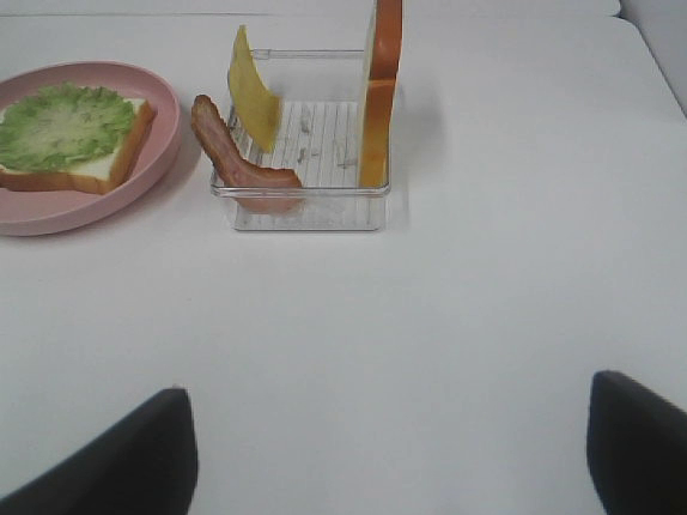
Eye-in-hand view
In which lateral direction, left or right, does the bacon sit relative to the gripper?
From what I can see, left.
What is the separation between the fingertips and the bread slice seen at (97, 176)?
approx 440 mm
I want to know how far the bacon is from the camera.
Around 452 mm.
